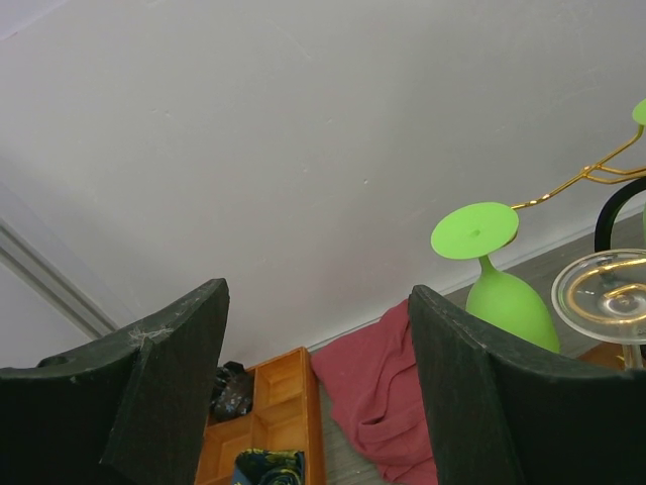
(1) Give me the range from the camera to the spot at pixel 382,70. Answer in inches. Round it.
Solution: 19 inches
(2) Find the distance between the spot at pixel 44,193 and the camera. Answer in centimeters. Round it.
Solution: 53 centimeters
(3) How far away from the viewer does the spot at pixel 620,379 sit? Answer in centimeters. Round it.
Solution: 4 centimeters
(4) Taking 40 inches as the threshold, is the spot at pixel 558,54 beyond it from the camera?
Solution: nope
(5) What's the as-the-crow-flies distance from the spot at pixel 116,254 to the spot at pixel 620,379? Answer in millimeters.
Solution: 644 millimeters
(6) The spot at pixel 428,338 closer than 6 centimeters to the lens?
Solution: nope
